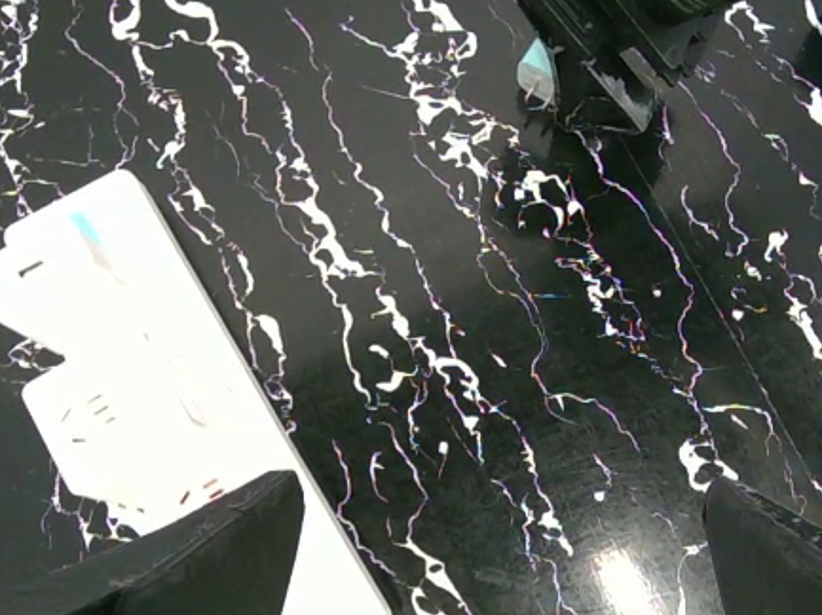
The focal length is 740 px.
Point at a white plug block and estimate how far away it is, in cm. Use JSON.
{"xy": [154, 416], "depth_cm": 32.2}
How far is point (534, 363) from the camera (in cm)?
42.6
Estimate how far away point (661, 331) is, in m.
0.433
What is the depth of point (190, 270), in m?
0.417
